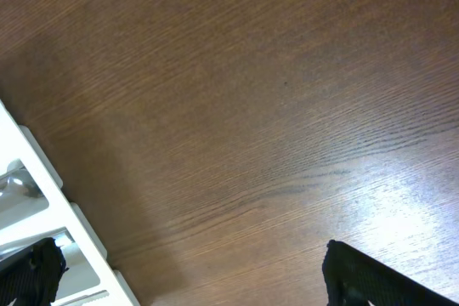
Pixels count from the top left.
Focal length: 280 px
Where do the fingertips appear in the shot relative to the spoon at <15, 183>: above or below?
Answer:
below
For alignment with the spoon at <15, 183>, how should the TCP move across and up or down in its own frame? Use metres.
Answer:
left: 0.222 metres, down: 0.107 metres
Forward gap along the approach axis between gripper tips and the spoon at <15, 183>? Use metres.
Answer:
0.223 metres
